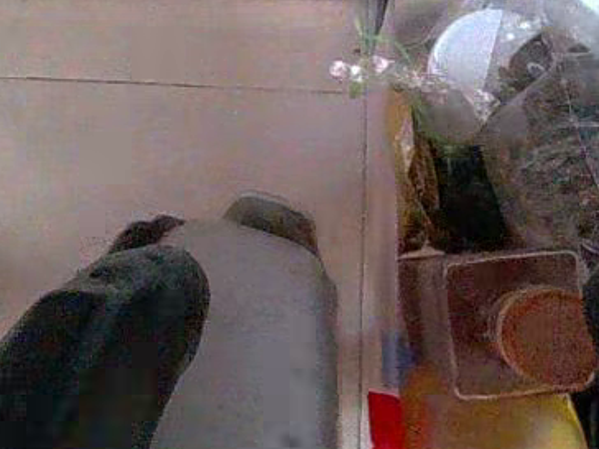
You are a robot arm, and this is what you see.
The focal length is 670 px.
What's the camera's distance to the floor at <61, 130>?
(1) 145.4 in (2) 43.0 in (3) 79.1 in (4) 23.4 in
4
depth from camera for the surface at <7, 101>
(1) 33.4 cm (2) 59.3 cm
2
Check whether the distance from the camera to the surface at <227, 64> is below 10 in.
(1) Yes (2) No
2
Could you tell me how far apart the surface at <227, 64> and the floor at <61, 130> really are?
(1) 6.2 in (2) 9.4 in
1
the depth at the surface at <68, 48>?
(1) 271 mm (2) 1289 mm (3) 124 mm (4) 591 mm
4
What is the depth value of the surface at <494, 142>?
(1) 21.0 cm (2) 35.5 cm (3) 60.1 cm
2
